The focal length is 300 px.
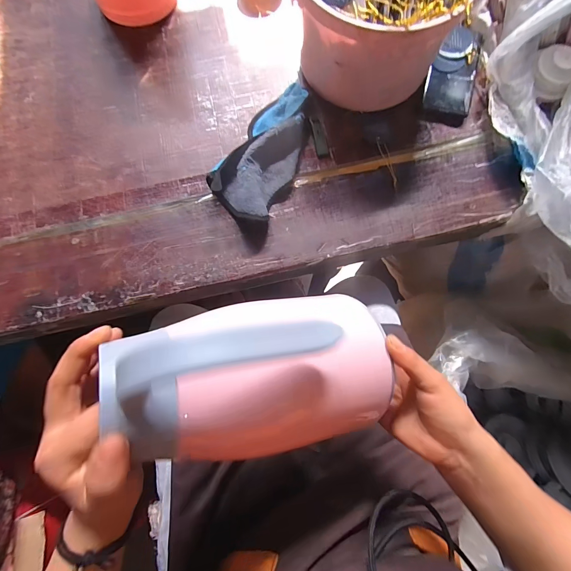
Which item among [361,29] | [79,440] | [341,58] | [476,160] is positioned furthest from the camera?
[476,160]

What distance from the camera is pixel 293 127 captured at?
0.425 metres

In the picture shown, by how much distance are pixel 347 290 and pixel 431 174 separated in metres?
0.222

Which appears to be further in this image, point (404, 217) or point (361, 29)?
point (404, 217)

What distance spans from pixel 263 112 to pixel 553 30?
1.488 ft

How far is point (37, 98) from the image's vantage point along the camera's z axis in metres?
0.489

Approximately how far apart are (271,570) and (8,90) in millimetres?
765

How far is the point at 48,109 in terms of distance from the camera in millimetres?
482

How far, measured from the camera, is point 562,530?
26.0 centimetres

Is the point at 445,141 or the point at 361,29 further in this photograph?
the point at 445,141

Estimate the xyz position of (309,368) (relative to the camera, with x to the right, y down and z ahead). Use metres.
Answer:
(0.018, 0.063, 0.233)

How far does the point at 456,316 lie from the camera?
21.97 inches

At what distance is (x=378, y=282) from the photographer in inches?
20.24

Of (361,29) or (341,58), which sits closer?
(361,29)

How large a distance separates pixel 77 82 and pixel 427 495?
0.797 m

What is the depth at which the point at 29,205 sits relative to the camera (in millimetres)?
441

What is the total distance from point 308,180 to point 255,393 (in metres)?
0.326

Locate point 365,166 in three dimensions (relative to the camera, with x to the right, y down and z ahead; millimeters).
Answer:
(118, -175, 446)

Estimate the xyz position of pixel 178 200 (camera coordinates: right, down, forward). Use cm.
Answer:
(-15.4, -12.2, 43.7)

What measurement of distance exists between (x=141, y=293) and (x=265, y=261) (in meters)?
0.171

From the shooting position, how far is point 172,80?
1.620 ft

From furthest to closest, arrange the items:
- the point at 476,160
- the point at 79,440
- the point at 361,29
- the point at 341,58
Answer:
the point at 476,160 → the point at 341,58 → the point at 361,29 → the point at 79,440

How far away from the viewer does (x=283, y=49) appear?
501 millimetres
